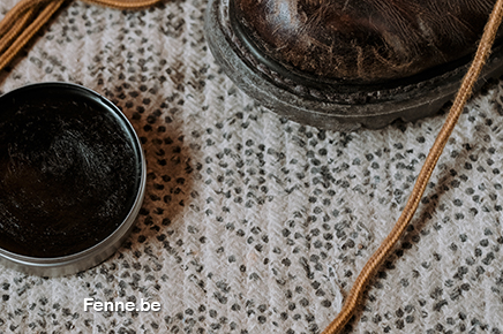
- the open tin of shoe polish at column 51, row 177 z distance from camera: 41.4 centimetres.
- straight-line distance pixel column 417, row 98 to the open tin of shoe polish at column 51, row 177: 14.0 centimetres.
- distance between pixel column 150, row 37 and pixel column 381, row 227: 12.2 centimetres.
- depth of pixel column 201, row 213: 42.3 centimetres.
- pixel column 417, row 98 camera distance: 41.5 centimetres.
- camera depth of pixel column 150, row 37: 46.6 centimetres.
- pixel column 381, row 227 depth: 41.8 centimetres.
